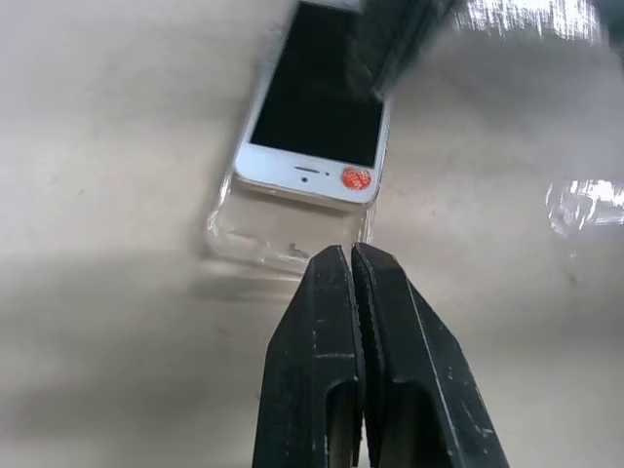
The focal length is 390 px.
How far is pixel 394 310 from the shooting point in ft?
0.224

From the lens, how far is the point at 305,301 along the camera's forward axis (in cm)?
7.1

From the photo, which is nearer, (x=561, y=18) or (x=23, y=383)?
(x=23, y=383)

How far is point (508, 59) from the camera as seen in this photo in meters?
0.203

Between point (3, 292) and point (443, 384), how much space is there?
0.478 feet

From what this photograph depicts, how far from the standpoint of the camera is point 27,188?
5.86 inches

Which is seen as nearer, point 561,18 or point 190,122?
point 190,122

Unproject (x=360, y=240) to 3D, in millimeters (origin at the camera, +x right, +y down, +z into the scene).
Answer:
(19, 2, 152)

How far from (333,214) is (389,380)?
4.00 inches

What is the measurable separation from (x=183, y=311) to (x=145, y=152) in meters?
0.072

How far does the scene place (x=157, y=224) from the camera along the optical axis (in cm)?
14.7

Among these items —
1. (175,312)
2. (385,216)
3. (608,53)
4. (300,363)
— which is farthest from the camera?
(608,53)

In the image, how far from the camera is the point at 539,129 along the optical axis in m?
0.184

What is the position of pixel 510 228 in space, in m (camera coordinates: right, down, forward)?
(0.082, -0.003, 0.159)

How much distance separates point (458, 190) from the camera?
16.5 cm

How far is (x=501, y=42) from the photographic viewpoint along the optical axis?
0.209 metres

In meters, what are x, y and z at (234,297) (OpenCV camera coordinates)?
(-0.028, 0.022, 0.138)

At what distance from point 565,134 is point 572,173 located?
2.3cm

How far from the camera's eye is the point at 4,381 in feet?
0.388

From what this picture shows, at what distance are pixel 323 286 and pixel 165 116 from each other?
0.131 meters

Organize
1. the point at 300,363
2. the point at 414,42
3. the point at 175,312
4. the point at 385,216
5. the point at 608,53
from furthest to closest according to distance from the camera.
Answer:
the point at 608,53, the point at 385,216, the point at 175,312, the point at 414,42, the point at 300,363
